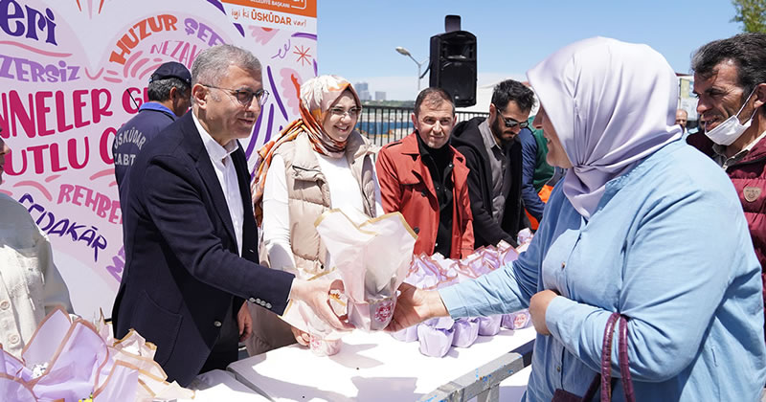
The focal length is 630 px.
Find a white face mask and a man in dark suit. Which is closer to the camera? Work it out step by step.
White face mask: at (731, 127), depth ≈ 165.7 cm
Man in dark suit: at (201, 229), depth ≈ 134.0 cm
Comparison: 134.0 < 165.7
Closer to the camera: man in dark suit
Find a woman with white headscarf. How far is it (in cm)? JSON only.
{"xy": [309, 190], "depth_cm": 186.4}
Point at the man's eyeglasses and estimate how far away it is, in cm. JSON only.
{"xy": [245, 95], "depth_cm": 147.5}
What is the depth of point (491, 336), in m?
1.692
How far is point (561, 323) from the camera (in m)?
1.023
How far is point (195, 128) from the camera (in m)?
1.448
